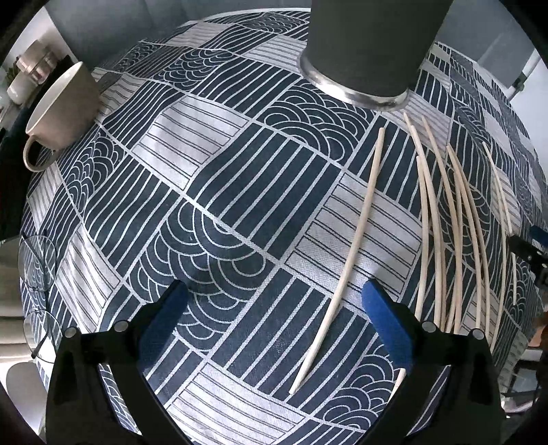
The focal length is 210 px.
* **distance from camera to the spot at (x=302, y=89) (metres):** 0.137
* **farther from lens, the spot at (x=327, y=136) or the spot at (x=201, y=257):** spot at (x=327, y=136)
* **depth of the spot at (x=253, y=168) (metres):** 0.118
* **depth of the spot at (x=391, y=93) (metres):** 0.122
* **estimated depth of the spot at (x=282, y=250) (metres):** 0.106
